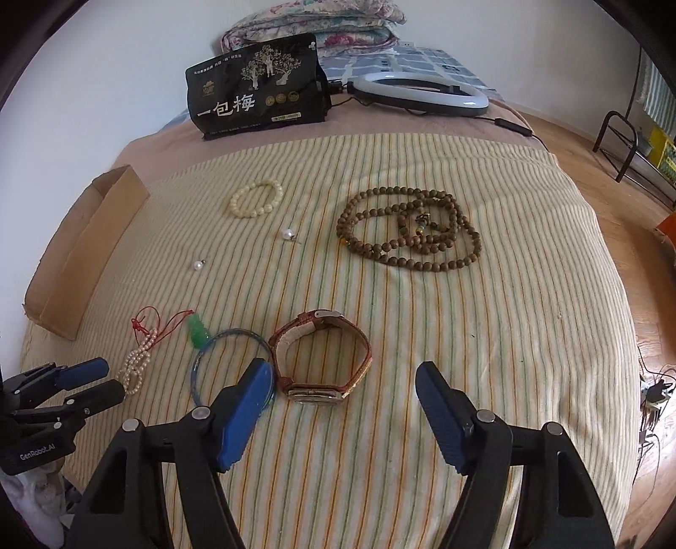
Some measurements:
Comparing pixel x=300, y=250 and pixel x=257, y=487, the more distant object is pixel x=300, y=250.
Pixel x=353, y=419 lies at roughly 143 mm from the camera.
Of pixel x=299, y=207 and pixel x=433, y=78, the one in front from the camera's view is pixel x=299, y=207.
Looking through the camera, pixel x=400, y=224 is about 203 mm away.
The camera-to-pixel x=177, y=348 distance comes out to 178 mm.
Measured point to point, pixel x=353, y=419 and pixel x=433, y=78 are 638 mm apart.
